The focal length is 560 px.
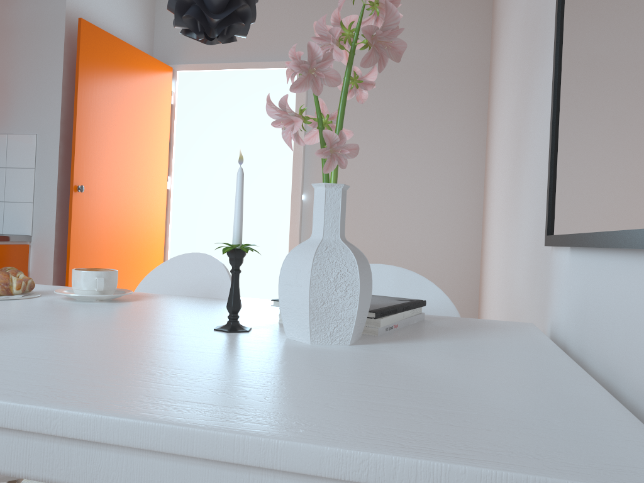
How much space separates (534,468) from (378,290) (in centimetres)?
95

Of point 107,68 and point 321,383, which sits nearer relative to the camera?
point 321,383

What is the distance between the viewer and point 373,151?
11.5 feet

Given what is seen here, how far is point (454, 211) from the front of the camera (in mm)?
3367

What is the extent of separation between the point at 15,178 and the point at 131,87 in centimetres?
85

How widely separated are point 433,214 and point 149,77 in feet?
6.47

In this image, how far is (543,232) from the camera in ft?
4.11

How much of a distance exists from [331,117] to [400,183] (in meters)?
2.63

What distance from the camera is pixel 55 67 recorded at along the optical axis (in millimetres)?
2992

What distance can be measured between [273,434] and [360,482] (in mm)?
76

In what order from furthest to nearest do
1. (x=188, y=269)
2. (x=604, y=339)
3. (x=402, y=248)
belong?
(x=402, y=248) → (x=188, y=269) → (x=604, y=339)

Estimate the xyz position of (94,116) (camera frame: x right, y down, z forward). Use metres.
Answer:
(-1.16, -0.65, 3.06)

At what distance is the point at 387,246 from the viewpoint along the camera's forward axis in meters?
3.46

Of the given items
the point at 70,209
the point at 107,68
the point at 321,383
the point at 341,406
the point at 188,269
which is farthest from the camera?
the point at 107,68

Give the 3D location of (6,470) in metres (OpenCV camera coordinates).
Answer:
(-0.27, 0.21, 0.50)

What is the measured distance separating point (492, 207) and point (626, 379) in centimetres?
208

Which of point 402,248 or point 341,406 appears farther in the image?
point 402,248

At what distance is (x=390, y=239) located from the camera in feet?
11.3

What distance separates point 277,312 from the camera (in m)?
1.13

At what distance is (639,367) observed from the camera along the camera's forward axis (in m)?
0.61

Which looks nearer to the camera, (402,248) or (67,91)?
(67,91)

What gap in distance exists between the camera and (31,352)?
0.68 meters

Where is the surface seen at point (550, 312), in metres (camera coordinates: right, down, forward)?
(0.49, 0.16, 1.12)
